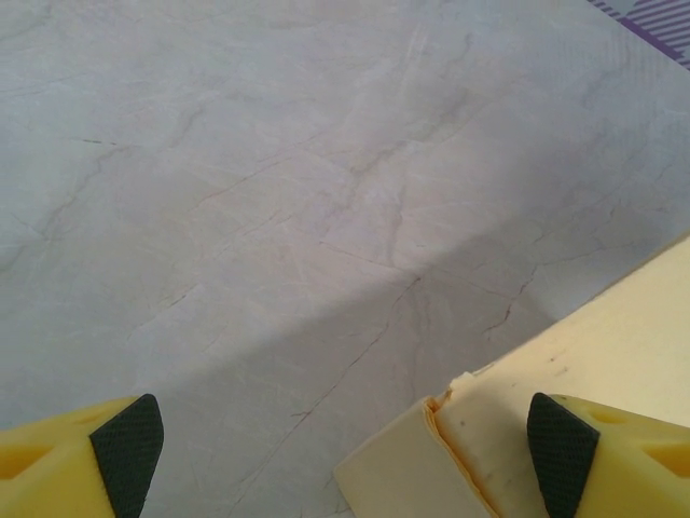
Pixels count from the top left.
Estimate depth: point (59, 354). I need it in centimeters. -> approx. 17.6 centimeters
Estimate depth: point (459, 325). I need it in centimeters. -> approx. 22.6 centimeters
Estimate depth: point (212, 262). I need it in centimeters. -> approx. 21.5 centimeters
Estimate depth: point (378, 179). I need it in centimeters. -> approx. 27.3 centimeters
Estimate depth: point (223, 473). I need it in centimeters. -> approx. 16.6 centimeters
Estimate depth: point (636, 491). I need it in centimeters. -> approx. 6.1 centimeters
